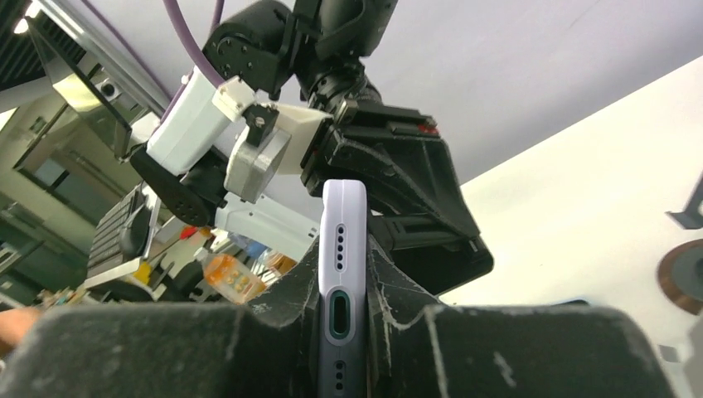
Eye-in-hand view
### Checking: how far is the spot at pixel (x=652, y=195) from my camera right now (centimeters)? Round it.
Depth: 45 centimeters.

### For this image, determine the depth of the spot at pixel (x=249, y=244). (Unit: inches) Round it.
It's 41 inches away.

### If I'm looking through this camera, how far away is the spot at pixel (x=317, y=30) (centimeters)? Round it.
It's about 28 centimeters away.

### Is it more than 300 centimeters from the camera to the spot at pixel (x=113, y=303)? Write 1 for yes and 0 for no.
0

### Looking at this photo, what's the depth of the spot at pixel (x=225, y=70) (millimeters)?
About 306 millimeters.

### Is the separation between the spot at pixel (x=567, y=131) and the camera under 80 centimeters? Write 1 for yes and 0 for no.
1

